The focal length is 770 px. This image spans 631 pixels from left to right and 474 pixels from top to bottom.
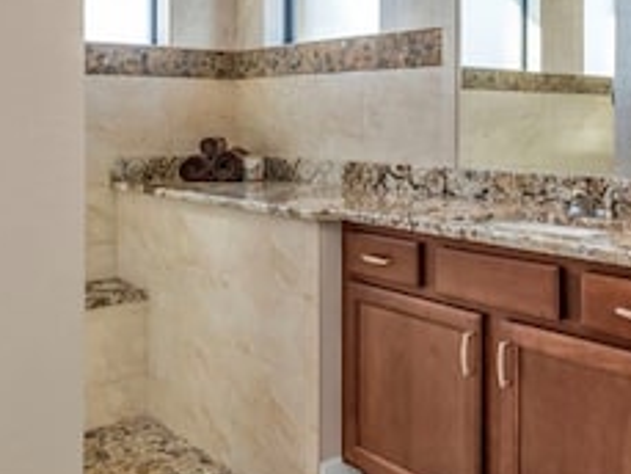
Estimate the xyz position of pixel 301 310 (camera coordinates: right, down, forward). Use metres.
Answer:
(-0.03, 0.22, 2.52)

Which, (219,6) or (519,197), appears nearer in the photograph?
(519,197)

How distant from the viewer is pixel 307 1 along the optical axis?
11.5ft

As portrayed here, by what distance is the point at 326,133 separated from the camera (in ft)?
11.0

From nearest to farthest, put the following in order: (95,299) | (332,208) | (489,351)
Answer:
(489,351) < (332,208) < (95,299)

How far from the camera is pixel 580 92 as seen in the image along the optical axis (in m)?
2.29

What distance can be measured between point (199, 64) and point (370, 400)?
2048 mm

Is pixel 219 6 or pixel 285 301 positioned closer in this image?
pixel 285 301

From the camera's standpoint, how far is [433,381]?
222cm

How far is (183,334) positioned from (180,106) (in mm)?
1182

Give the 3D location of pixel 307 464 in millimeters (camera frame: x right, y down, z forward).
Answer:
(-13, 694, 2564)

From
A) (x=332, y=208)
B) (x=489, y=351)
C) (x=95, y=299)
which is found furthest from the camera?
(x=95, y=299)

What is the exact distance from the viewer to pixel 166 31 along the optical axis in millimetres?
3689

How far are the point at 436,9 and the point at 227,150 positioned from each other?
1426 millimetres

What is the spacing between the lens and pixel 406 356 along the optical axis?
230cm

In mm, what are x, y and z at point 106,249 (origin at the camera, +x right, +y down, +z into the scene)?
(-925, 33, 3625)

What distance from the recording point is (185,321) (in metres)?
3.13

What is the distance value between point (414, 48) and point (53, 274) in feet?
5.10

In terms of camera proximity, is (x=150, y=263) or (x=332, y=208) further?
(x=150, y=263)

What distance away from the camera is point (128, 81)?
3598 mm

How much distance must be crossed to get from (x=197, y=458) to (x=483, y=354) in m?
1.35

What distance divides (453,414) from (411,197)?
3.01 feet

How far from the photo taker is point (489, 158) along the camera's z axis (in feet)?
8.61
